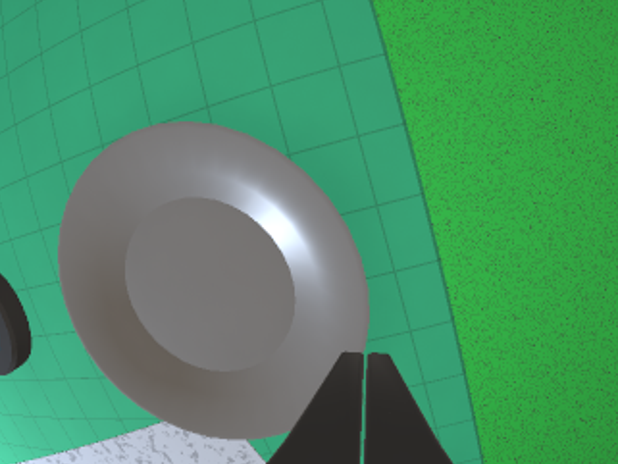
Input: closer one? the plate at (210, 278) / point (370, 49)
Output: Point (370, 49) is closer.
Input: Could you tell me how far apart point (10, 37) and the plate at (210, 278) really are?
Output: About 22.1 cm.
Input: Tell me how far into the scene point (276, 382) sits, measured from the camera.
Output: Approximately 24.5 cm.
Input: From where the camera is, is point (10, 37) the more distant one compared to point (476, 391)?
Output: no
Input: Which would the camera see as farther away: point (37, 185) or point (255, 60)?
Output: Probably point (37, 185).
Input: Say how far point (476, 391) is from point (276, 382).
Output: That's roughly 114.4 cm.
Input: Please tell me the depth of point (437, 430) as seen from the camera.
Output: 24.9 cm.
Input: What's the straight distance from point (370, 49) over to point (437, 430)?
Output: I'd say 22.8 cm.
